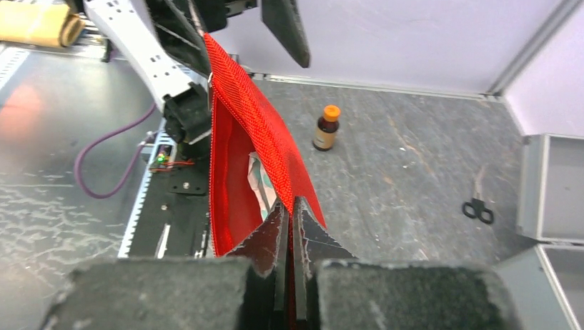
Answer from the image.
I'd like the distance from the camera to pixel (544,39).
28.2 inches
I'd like the distance from the camera to pixel (386,125).
28.0 inches
I'd like the distance from the camera to pixel (580,44).
25.4 inches
I'd like the distance from the camera to pixel (62,21).
28.3 inches
I'd like the distance from the camera to pixel (164,232).
20.0 inches
